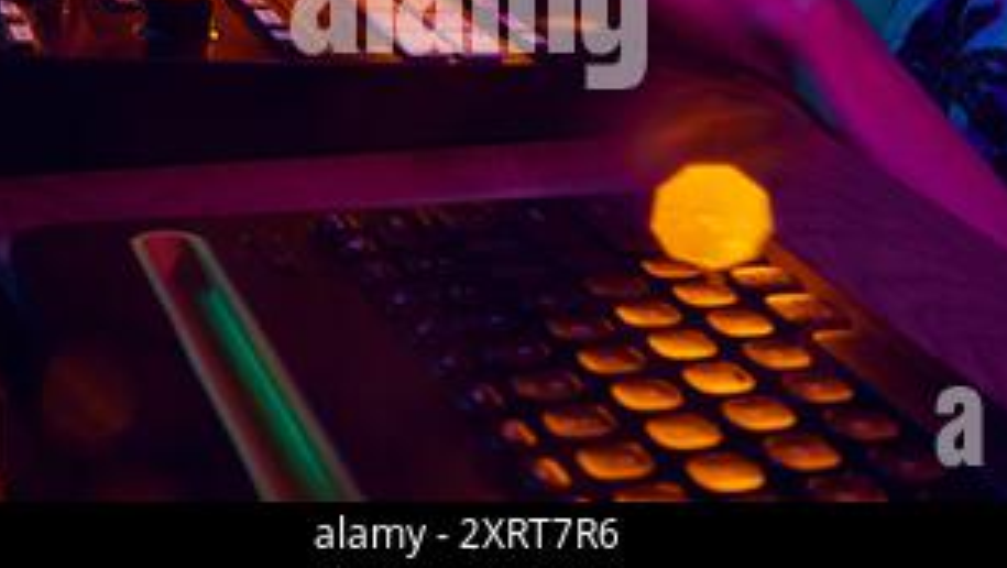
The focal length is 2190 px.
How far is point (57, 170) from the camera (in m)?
0.682
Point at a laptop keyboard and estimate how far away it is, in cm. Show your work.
Position in the image: (628, 358)
Endpoints: (318, 232), (952, 483)
Apparent span = √((952 - 318)² + (483 - 232)²) = 682 px
Physical span ≈ 17.0 cm
Depth = focal length × physical span / apparent span = 2190 × 17.0 / 682 = 54.6 cm
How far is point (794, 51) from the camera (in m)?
0.718
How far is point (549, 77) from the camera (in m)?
0.735
